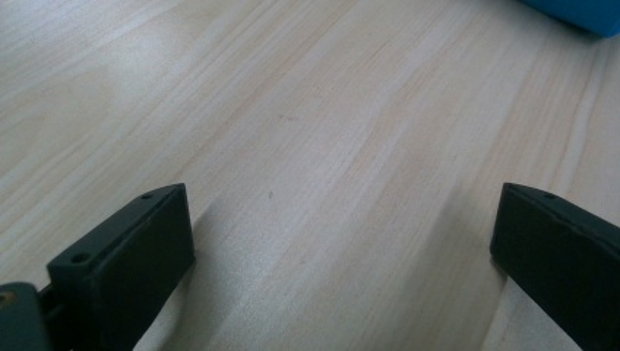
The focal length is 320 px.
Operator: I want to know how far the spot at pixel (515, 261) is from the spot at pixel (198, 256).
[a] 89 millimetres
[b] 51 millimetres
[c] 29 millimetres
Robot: a
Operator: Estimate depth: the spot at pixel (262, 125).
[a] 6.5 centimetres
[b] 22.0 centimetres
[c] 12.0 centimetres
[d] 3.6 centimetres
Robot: c
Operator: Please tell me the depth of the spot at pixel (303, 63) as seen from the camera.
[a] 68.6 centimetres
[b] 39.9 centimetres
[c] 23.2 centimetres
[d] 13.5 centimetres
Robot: d
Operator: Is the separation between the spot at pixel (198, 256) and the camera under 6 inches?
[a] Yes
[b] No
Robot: a
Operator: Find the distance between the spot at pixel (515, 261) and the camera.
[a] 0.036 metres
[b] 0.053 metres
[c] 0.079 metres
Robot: c
